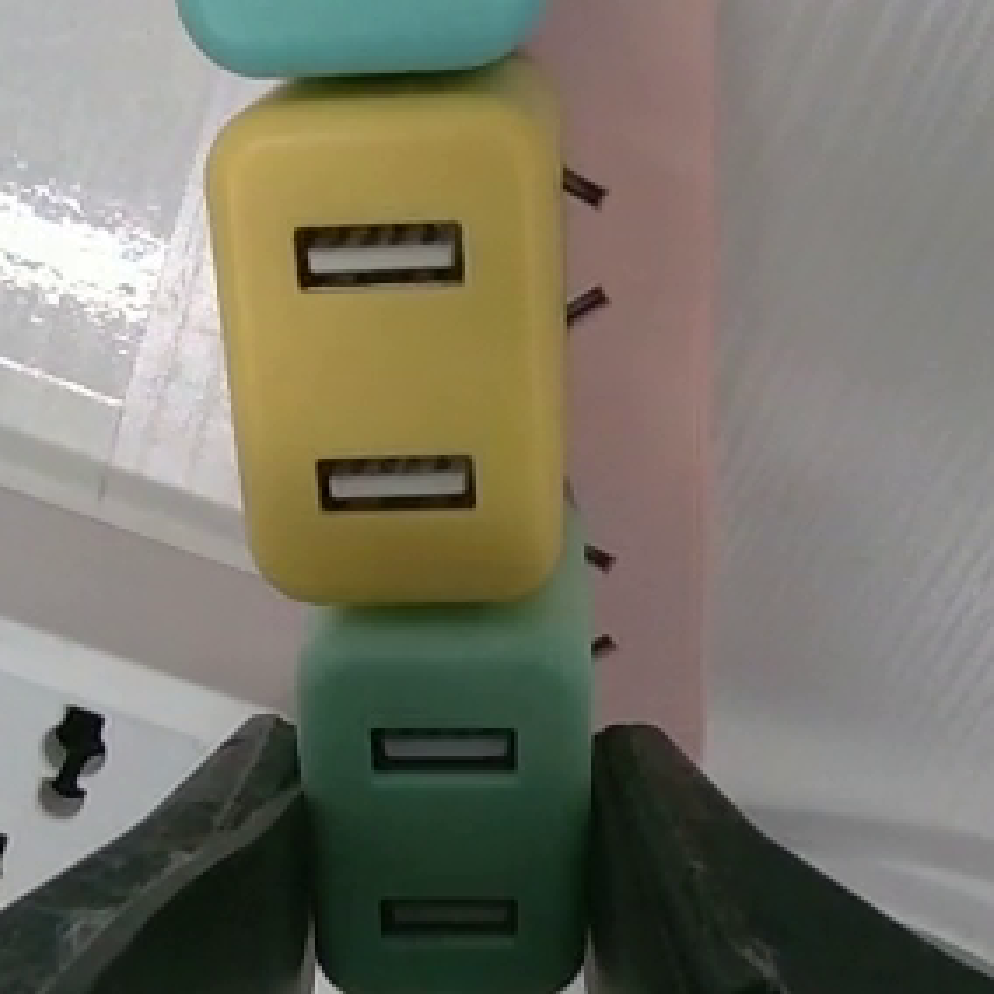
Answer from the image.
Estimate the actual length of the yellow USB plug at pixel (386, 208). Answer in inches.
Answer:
Probably 1.5 in.
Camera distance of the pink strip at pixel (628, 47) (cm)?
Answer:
About 13.2 cm from the camera.
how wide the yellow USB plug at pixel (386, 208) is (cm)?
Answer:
It's about 2.5 cm across.
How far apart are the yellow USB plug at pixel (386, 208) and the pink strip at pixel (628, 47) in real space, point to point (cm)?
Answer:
Just about 4.8 cm.
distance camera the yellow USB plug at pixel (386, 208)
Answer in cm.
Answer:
I'd estimate 9.7 cm.
